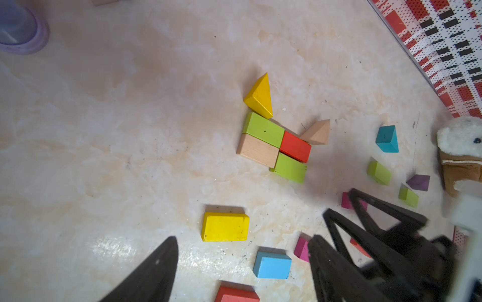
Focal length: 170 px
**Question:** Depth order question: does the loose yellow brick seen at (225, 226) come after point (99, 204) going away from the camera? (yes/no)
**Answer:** yes

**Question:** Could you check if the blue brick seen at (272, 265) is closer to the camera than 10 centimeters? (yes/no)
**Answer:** no

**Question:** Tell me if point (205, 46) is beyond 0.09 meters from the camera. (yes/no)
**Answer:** yes

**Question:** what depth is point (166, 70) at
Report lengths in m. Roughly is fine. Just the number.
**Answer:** 0.20

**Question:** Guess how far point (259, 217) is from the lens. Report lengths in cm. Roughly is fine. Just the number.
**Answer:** 26

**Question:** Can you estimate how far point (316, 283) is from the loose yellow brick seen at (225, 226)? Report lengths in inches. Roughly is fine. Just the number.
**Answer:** 6

